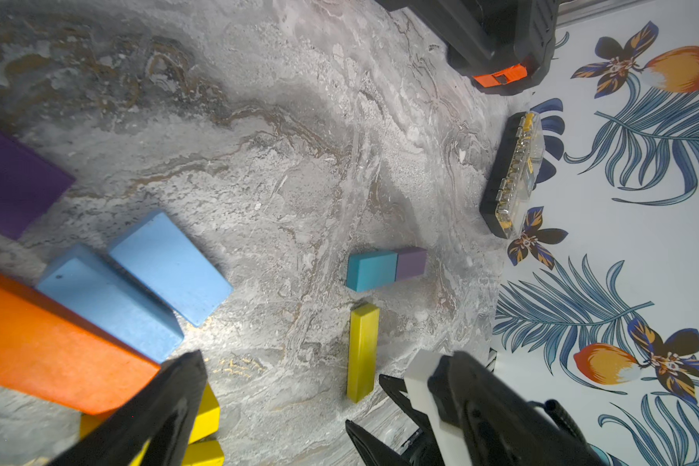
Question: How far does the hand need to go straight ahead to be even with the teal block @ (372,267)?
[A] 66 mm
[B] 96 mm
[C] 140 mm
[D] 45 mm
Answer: [C]

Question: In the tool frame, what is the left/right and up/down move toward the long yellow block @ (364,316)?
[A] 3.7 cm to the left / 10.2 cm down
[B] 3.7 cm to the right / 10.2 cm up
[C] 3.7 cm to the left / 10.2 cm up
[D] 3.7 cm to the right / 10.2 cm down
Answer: [D]

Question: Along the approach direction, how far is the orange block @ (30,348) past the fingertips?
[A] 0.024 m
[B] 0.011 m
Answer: [B]

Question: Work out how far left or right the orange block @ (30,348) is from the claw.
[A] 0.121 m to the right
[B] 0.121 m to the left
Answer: [B]

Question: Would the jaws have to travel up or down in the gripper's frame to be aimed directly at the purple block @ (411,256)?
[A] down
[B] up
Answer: [A]

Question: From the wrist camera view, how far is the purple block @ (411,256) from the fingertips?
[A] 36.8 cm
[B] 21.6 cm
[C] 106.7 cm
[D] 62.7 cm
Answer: [B]

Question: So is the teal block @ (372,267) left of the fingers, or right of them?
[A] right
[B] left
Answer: [A]

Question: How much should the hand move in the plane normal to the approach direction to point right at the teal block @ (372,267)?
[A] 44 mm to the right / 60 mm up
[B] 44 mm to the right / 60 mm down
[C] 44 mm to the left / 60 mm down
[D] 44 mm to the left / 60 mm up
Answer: [B]

